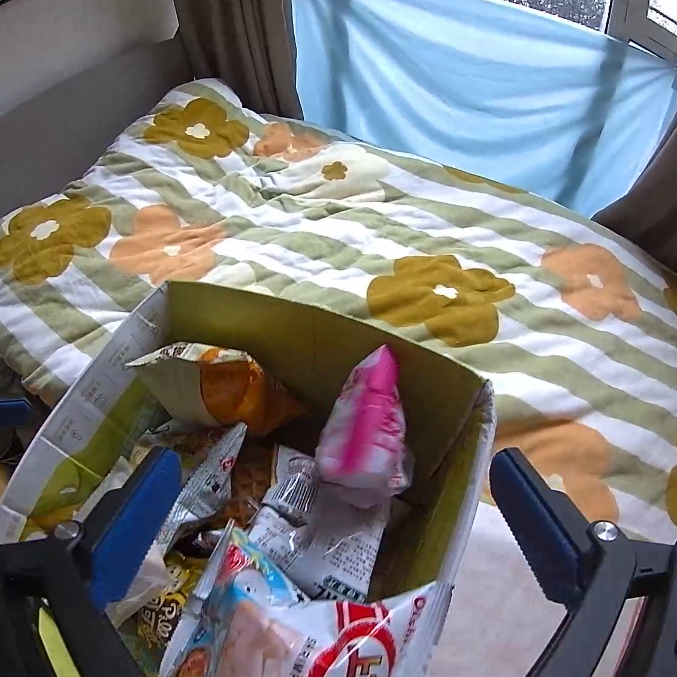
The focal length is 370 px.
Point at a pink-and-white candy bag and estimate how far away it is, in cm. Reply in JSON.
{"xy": [368, 424], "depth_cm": 19.4}
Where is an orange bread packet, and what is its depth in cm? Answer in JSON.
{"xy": [224, 382], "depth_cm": 22.2}
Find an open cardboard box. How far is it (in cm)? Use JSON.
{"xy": [105, 382], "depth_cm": 22.9}
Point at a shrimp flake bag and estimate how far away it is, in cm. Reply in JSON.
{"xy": [284, 640], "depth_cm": 10.9}
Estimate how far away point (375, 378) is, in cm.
21.0
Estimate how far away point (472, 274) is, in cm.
70.9
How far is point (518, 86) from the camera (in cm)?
86.0
